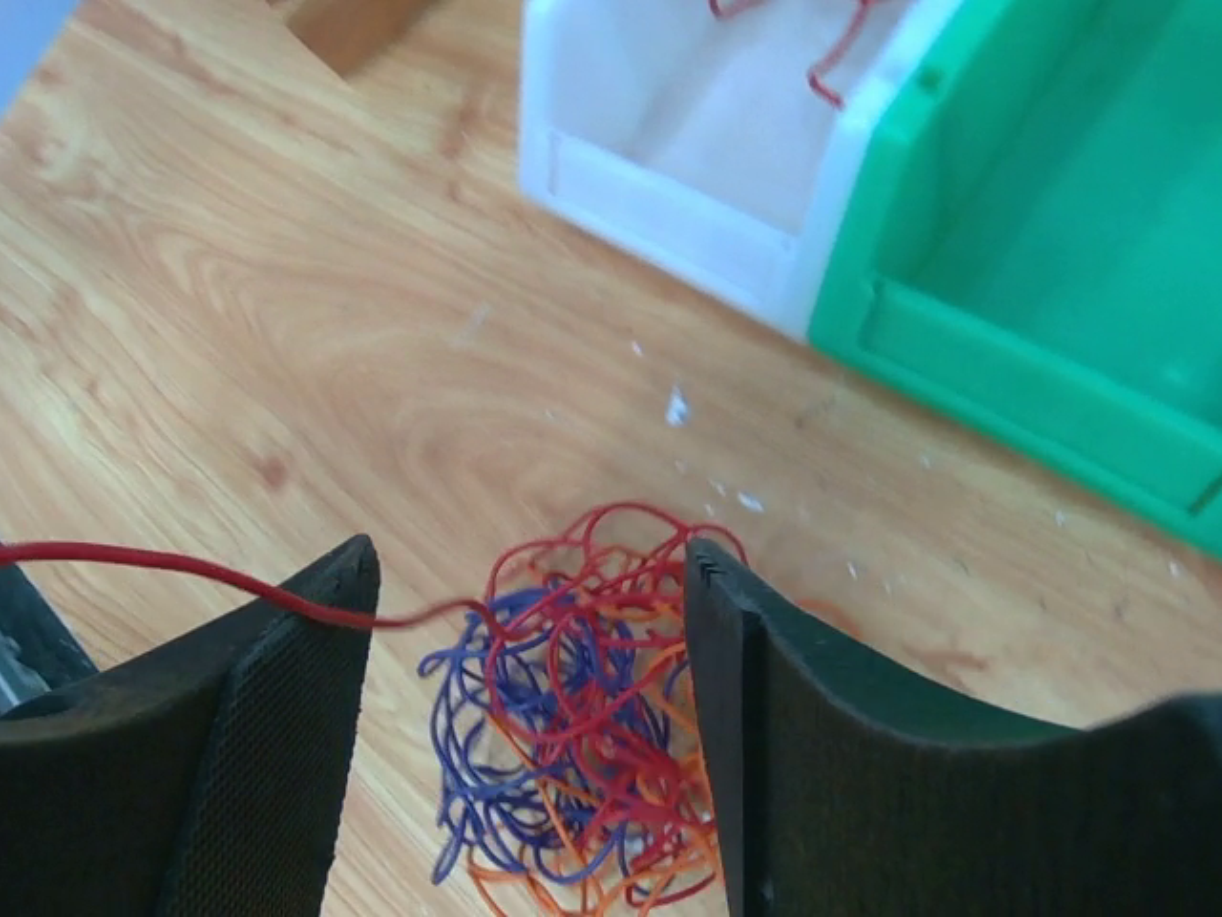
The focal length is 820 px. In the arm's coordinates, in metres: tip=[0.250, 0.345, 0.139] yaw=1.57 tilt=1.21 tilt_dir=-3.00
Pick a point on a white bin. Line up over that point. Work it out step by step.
White bin: pixel (688, 151)
Spot straight below the gripper: (693, 633)
Offset right in the picture: about 0.009 m
Offset up in the picture: about 0.178 m
Picture right, in the arm's axes = (cos(yaw), sin(yaw)) = (cos(1.57), sin(1.57)) = (0.001, 1.000)
Picture up, in the arm's axes = (-sin(yaw), cos(yaw)) = (-1.000, 0.001)
Move = offset right * picture right + offset up * picture up = 0.009 * (0.001, 1.000) + 0.178 * (-1.000, 0.001) = (-0.178, 0.009) m
New position = tip + move = (0.250, 0.345) + (-0.178, 0.009) = (0.072, 0.354) m
Length of the move = sqrt((-0.178)^2 + 0.009^2) = 0.178 m
Lined up already (within 0.02 m)? 0.178 >= 0.02, so no
